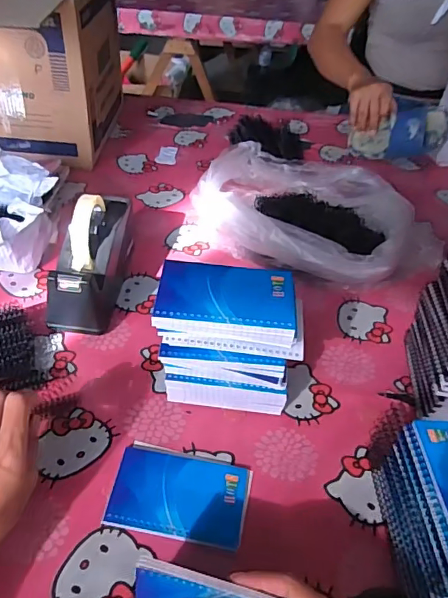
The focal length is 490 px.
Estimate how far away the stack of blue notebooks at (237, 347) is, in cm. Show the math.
Endpoints: (227, 265), (227, 409)
True span ~ 15.3 cm
Span in the image = 409 - 265 = 144 px
Depth = focal length * true span / span in the image = 490 * 15.3 / 144 = 52.1 cm
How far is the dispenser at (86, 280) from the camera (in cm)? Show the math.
Endpoints: (113, 195), (67, 331)
True span ~ 19.4 cm
Span in the image = sqrt((113 - 67)**2 + (331 - 195)**2) = 144 px
Depth = focal length * true span / span in the image = 490 * 19.4 / 144 = 66.0 cm
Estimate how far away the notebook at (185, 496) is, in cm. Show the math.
Endpoints: (113, 482), (246, 510)
True span ~ 13.4 cm
Span in the image = sqrt((246 - 113)**2 + (510 - 482)**2) = 136 px
Depth = focal length * true span / span in the image = 490 * 13.4 / 136 = 48.3 cm
